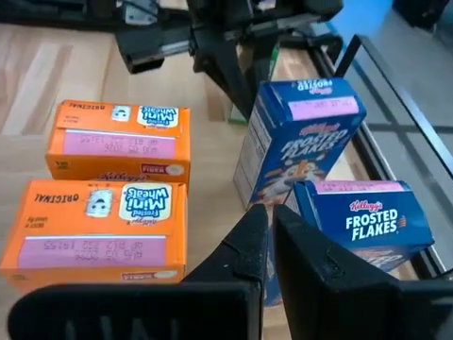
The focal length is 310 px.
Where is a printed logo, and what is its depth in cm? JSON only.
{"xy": [160, 117], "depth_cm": 17.3}
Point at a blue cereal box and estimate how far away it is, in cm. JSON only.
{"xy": [308, 116], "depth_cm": 20.3}
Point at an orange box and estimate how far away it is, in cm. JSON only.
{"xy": [100, 232], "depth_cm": 12.8}
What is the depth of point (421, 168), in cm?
176.7
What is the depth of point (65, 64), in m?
0.44
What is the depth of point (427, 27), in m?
3.03
